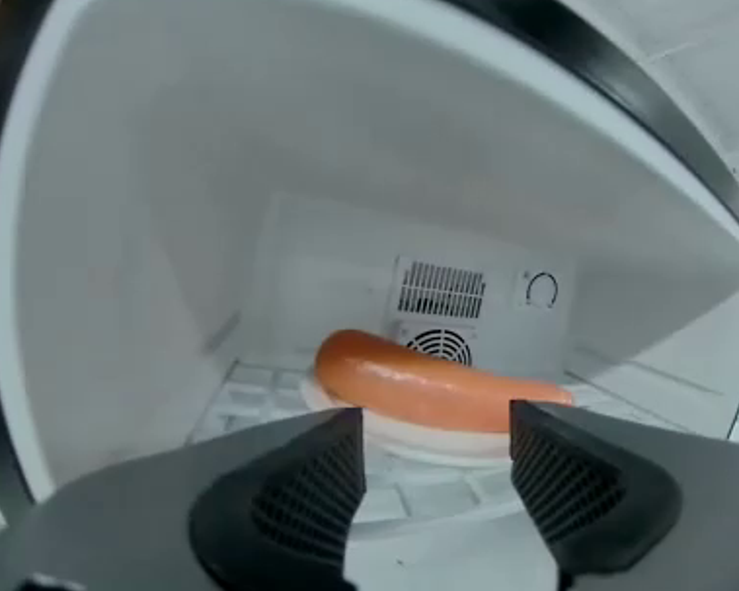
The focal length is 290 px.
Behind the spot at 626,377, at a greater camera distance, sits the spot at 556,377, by 0.08 m.
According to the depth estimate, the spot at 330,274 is 0.25 m from the camera.
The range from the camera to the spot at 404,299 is 0.26 m.
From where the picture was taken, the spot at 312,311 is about 0.25 m away.
